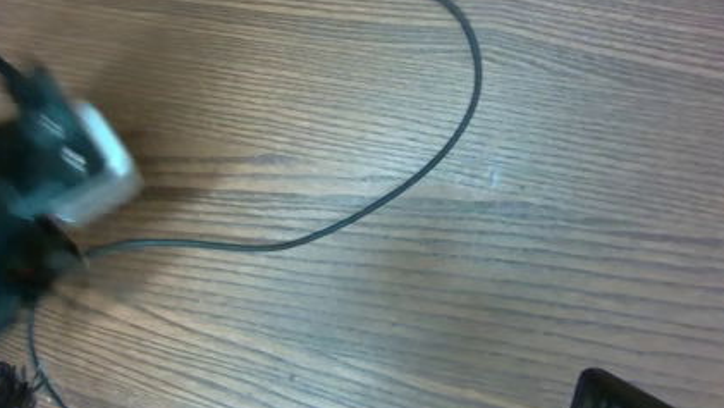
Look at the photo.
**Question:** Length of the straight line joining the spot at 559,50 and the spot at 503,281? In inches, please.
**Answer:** About 5.7 inches.

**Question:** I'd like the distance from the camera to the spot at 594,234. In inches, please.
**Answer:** Roughly 13.7 inches.

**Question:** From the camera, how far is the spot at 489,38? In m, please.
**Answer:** Estimated at 0.355 metres.

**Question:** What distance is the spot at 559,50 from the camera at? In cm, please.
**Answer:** Its depth is about 35.1 centimetres.

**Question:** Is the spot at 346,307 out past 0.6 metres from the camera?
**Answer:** nope

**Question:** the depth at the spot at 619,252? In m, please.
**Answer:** It's 0.345 metres away.

